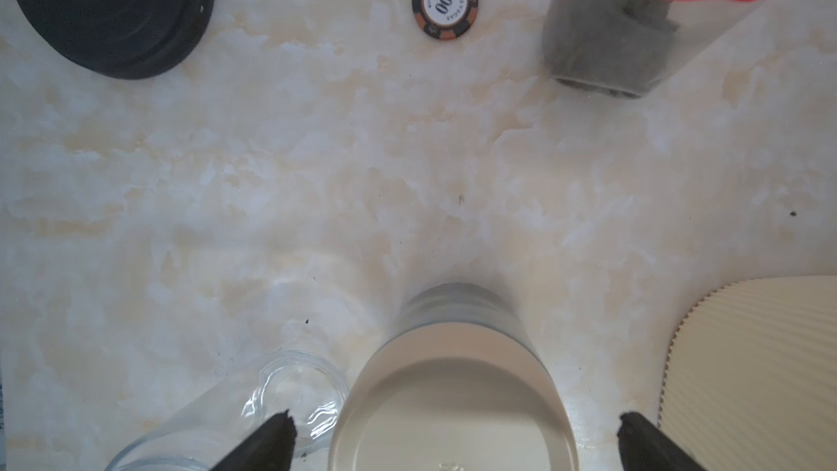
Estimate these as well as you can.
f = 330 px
<question>Nudge the red-capped jar at (609, 33) a little rightward in the picture: are the beige lid at (453, 465) and the red-capped jar at (609, 33) then closer together or further apart?
[1] closer together
[2] further apart</question>
<answer>2</answer>
<question>Which would a tape measure from the camera show a smaller reading for, the poker chip at (444, 1) or the red-capped jar at (609, 33)?
[1] the poker chip
[2] the red-capped jar</question>
<answer>2</answer>
<question>In a Cartesian frame with y pointing up over the image, would subtracting the y of the beige lid at (453, 465) from the y of the red-capped jar at (609, 33) give a positive or negative number?
[1] positive
[2] negative</question>
<answer>1</answer>
<question>For a viewer looking at a mirror reflection of this photo, which item sits on the right-hand side, the red-capped jar at (609, 33) or the beige lid at (453, 465)?
[1] the beige lid
[2] the red-capped jar</question>
<answer>1</answer>
<question>Would the beige lid at (453, 465) need a longer hook than the poker chip at (444, 1) to pull it in to the camera?
[1] no
[2] yes</question>
<answer>1</answer>
